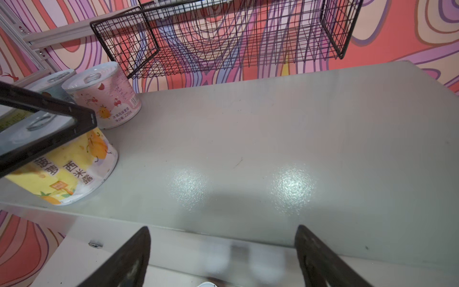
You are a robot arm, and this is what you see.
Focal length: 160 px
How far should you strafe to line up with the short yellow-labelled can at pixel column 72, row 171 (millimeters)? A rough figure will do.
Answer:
Roughly 131 millimetres left.
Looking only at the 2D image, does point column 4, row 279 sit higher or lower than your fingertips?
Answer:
In the 2D image, point column 4, row 279 appears lower than the fingertips.
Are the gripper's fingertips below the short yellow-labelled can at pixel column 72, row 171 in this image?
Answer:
Yes.
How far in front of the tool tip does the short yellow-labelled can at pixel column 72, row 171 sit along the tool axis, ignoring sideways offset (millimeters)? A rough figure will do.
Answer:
About 58 millimetres, forward only.
